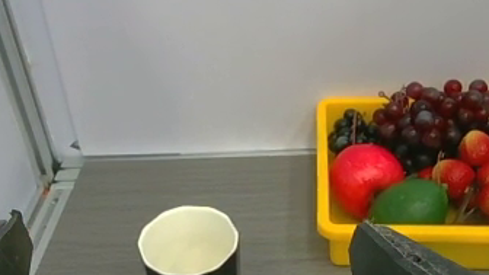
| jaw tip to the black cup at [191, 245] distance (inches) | 14.5 |
